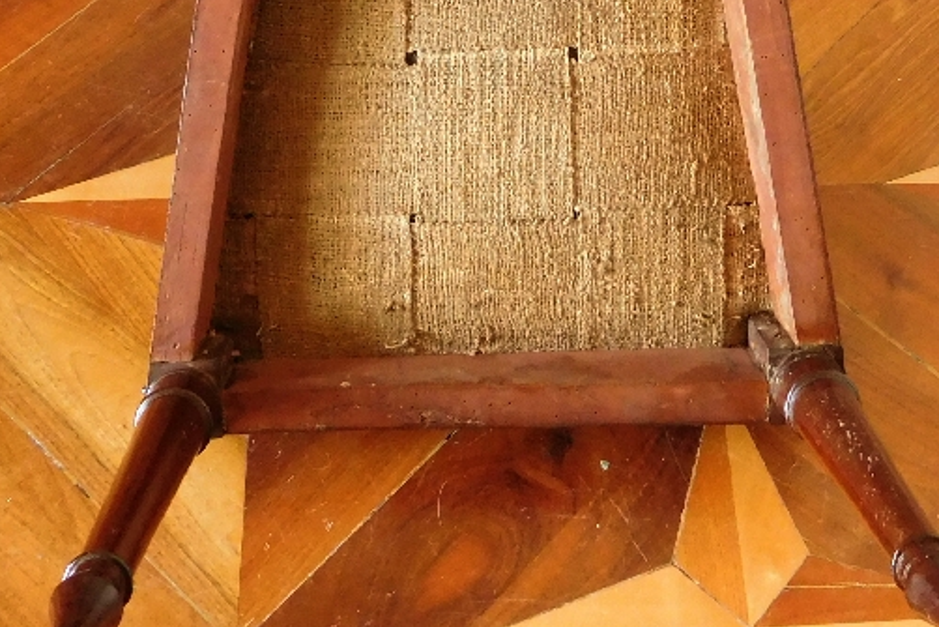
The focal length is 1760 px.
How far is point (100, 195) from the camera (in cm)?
159.2
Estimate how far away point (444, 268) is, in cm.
121.7
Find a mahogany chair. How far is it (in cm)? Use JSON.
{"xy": [764, 75], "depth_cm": 117.4}
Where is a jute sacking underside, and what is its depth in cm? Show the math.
Location: (491, 113)
Edges: (229, 225), (719, 19)
Span in the image = √((719 - 229)² + (225 - 19)²) = 532 px
Physical span ≈ 37.1 cm
Distance = focal length · physical span / span in the image = 1760 · 37.1 / 532 = 122.7 cm
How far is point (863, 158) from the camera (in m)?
1.627
